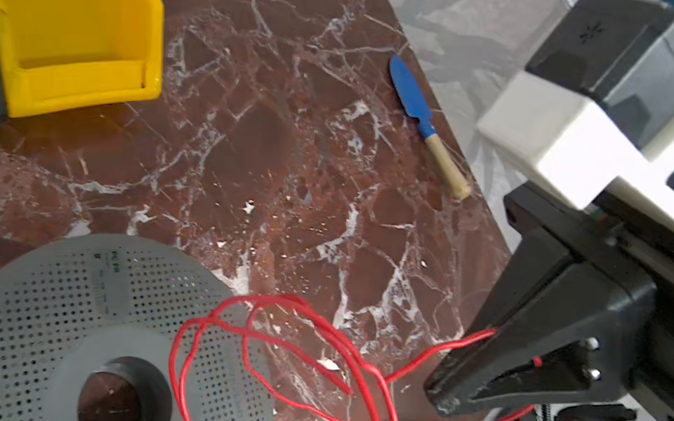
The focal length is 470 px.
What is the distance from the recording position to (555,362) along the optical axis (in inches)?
8.52

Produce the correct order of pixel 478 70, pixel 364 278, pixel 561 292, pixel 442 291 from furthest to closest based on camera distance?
pixel 478 70 → pixel 442 291 → pixel 364 278 → pixel 561 292

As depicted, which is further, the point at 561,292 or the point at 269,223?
the point at 269,223

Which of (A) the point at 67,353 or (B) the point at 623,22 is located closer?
(B) the point at 623,22

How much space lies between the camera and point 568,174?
0.14 m

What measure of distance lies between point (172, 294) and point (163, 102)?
0.20 metres

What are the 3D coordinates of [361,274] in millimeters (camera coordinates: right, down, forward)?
(23, 66, 512)

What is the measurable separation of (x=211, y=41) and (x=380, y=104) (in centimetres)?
24.4

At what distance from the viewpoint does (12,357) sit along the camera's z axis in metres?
0.23

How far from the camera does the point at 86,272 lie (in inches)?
10.37

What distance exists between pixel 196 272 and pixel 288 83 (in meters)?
0.30

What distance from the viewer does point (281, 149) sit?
503 millimetres

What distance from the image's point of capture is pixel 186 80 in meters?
0.46

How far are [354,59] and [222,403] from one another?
47.9 centimetres

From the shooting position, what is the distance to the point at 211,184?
430 mm

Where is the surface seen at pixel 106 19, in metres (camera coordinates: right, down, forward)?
(-0.199, -0.152, 0.403)

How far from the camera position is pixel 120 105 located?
398 millimetres

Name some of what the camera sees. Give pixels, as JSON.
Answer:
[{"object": "red cable", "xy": [189, 365]}]
